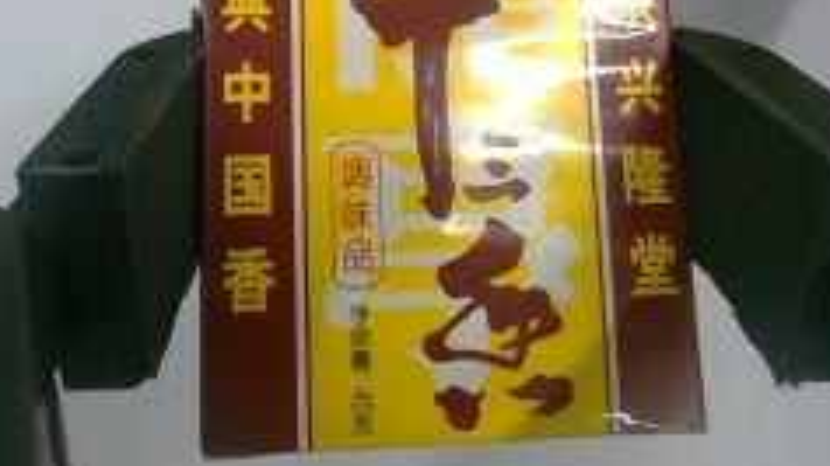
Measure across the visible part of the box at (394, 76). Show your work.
Physical size: about 5.2 cm
Edges: (203, 81), (668, 70)
Size in the image = sqrt((668 - 203)^2 + (81 - 70)^2) = 465 px
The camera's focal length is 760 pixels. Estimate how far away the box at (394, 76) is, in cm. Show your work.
Depth = focal length * physical size / size in the image = 760 * 5.2 / 465 = 8.5 cm
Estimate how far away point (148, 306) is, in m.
0.069
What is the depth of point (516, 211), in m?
0.082
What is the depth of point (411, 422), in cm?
7.9
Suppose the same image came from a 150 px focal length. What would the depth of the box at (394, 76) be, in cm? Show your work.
Depth = focal length * physical size / size in the image = 150 * 5.2 / 465 = 1.7 cm
